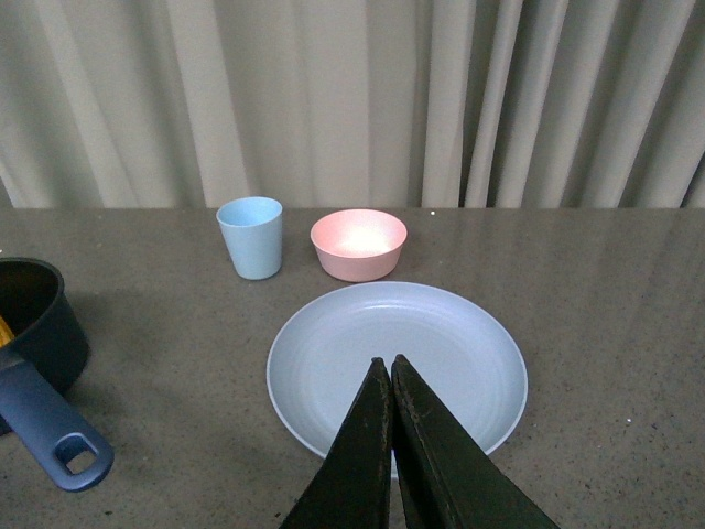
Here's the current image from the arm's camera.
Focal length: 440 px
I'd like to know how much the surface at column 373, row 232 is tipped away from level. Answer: 63°.
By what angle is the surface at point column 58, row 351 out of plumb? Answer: 5°.
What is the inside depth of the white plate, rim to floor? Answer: 2.3 centimetres.
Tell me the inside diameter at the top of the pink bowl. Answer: 11.0 centimetres.
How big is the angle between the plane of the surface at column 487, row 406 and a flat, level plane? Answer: 14°.
